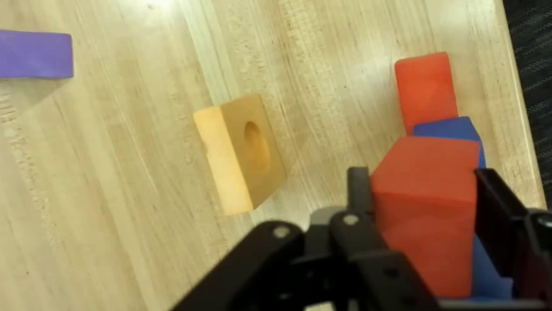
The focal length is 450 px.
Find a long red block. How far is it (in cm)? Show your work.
Location: (424, 79)
Endpoints: (399, 98), (453, 88)
Size in the image = sqrt((453 - 399)^2 + (98 - 88)^2) = 55 px
Real size: about 3.6 cm
Depth = focal length * real size / size in the image = 450 * 3.6 / 55 = 29.5 cm
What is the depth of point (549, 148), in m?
1.30
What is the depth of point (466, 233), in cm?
14.8
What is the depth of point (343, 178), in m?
0.37
